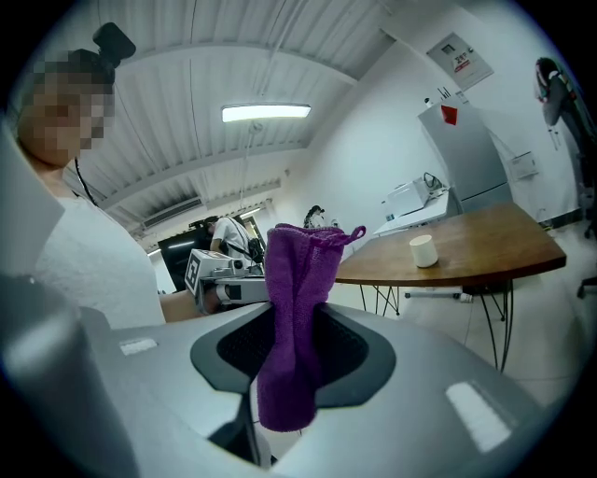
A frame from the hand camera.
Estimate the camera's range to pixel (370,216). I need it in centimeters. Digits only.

238.4

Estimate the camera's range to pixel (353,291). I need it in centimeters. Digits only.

180.5

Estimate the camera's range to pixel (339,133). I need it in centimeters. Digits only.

222.7

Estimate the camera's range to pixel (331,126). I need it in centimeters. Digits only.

228.4

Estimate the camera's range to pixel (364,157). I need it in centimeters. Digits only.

206.4

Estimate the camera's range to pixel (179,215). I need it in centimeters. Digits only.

285.4

